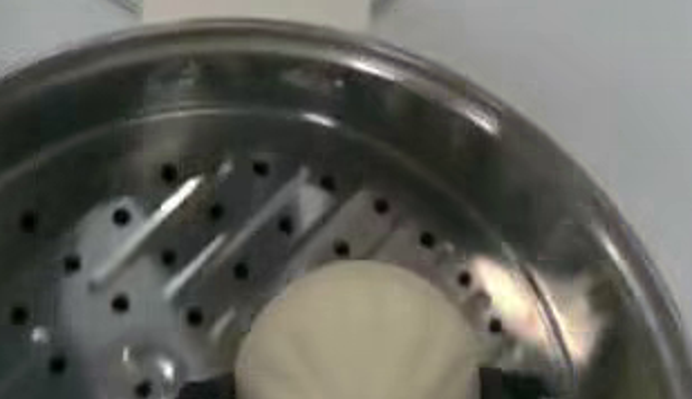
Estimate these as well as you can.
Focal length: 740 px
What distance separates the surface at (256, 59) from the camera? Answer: 9.9 inches
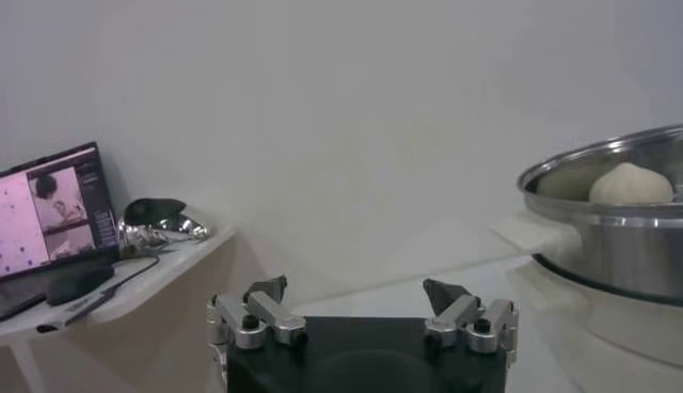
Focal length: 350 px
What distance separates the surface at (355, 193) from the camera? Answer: 28.1 inches
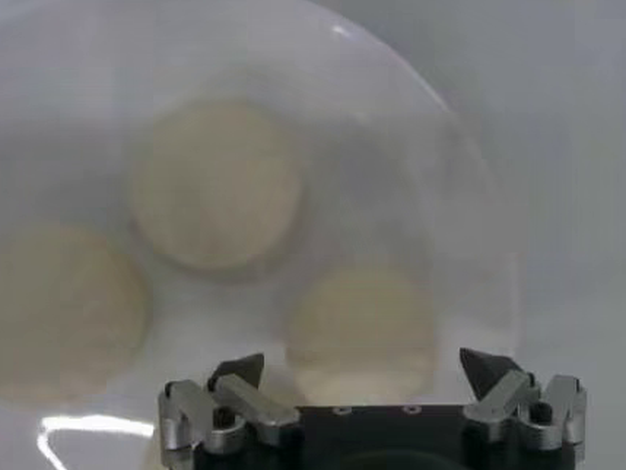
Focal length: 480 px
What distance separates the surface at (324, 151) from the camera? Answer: 9.8 inches
